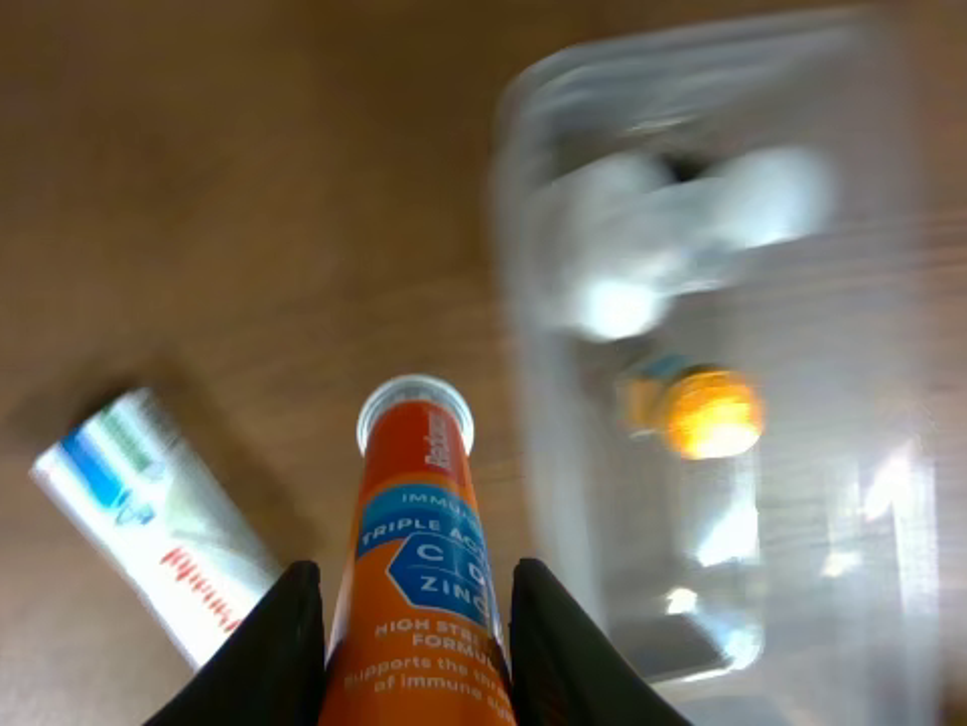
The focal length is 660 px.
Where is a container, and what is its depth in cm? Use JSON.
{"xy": [748, 567], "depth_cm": 34.9}
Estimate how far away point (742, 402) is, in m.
0.272
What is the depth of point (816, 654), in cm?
36.1
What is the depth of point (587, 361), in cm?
32.5
